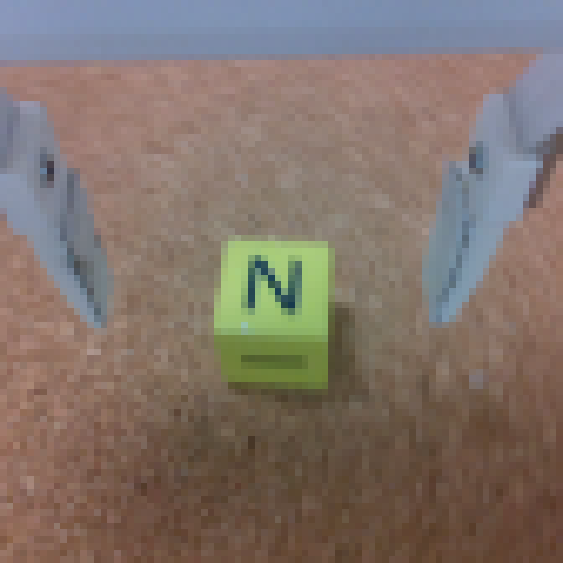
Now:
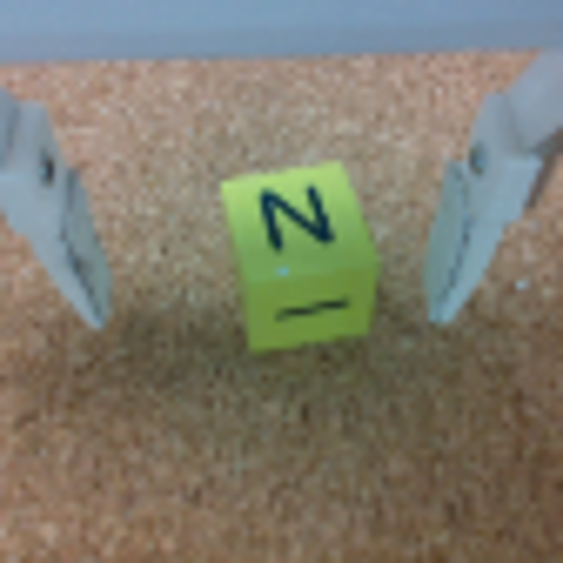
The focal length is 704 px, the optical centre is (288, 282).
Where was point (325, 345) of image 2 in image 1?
[286, 388]
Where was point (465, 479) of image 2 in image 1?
[361, 532]
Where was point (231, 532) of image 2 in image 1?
[161, 523]
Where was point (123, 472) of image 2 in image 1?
[96, 452]
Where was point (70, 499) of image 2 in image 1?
[52, 463]
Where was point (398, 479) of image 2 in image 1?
[306, 517]
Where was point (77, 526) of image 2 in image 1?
[51, 485]
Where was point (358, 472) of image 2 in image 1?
[276, 502]
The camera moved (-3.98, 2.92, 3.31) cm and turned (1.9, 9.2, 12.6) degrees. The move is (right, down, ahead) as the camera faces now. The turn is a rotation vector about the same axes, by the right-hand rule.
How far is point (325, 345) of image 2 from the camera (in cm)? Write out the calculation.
In image 1: (286, 388)
Lens distortion: small
With the camera's turn undone = (286, 388) rotated by (-1.9, -9.2, -12.6) degrees = (199, 424)
Parallax in x = 199 - 325 = -126 px
Pixels from centre = 199 - 288 = -89 px
Depth = (focal length × move right - pixels from centre × move ahead) / parallax = (704 × (-3.98) - (-89) × 3.31) / (-126) = (-2801.92 - (-294.59)) / (-126) = -2507.33 / (-126) = 19.9 cm
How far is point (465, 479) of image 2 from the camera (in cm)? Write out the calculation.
In image 1: (361, 532)
Lens distortion: small
With the camera's turn undone = (361, 532) rotated by (-1.9, -9.2, -12.6) degrees = (304, 546)
Parallax in x = 304 - 465 = -161 px
Pixels from centre = 304 - 288 = 16 px
Depth = (focal length × move right - pixels from centre × move ahead) / parallax = (704 × (-3.98) - 16 × 3.31) / (-161) = (-2801.92 - 52.96) / (-161) = -2854.88 / (-161) = 17.7 cm
